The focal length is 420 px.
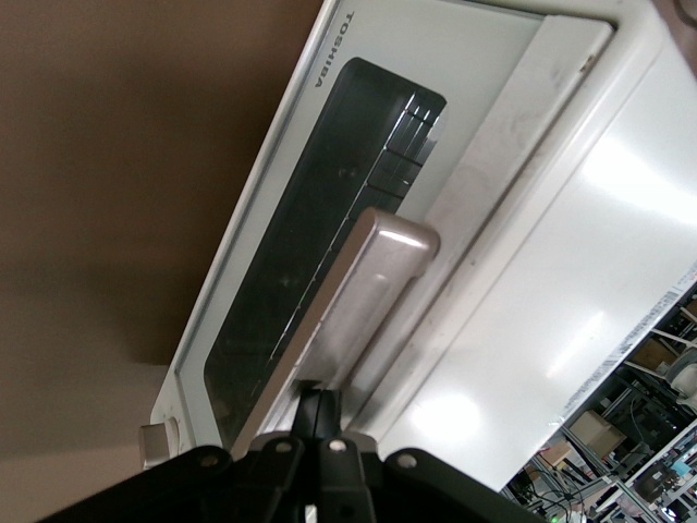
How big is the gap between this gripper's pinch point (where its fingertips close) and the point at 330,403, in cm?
2.1

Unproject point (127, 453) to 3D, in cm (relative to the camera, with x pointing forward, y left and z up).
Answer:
(40.7, 22.1, -18.8)

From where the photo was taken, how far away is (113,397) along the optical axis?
1.178 feet

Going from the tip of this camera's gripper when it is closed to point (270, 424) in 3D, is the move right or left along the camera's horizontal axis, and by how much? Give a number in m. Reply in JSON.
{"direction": "left", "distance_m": 0.021}

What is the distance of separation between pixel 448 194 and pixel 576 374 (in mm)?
161

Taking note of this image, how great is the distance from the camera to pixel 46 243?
0.263m

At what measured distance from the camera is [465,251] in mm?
134

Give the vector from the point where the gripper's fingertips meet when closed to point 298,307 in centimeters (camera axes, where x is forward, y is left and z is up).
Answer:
(6.1, 1.8, 3.0)

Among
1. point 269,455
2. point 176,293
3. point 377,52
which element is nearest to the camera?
point 269,455

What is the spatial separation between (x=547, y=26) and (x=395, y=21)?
0.273 feet

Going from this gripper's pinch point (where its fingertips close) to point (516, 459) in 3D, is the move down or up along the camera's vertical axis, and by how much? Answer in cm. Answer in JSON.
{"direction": "down", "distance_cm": 8.2}

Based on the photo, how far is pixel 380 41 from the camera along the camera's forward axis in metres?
0.194

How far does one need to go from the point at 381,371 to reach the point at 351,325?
0.023m

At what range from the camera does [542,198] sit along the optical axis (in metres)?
0.126

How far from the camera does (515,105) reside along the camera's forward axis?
129mm

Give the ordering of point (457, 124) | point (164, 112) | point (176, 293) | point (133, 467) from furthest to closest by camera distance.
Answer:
point (133, 467), point (176, 293), point (164, 112), point (457, 124)

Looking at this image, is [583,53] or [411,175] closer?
[583,53]

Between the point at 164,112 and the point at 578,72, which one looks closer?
the point at 578,72

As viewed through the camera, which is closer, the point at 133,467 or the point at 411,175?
the point at 411,175

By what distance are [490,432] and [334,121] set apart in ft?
0.600

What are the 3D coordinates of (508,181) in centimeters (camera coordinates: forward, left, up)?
(12.7, -4.7, 2.4)

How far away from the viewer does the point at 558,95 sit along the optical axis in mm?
119

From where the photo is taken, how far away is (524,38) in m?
0.132

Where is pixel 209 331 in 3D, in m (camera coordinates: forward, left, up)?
(0.292, 0.100, -0.049)

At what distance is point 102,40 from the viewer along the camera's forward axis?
22.1cm

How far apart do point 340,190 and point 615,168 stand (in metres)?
0.112

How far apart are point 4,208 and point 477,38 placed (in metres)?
0.268
